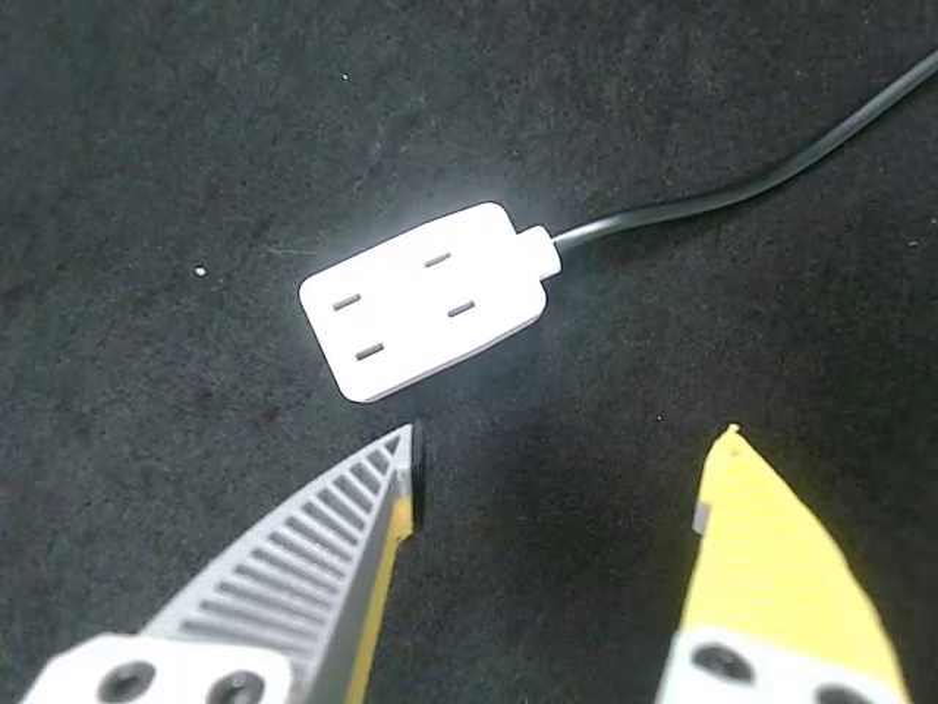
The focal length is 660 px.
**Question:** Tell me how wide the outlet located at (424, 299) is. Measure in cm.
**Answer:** approximately 3.1 cm

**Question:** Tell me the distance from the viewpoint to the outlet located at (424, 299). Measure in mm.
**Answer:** approximately 143 mm

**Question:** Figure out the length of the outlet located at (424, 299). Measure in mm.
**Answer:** approximately 57 mm

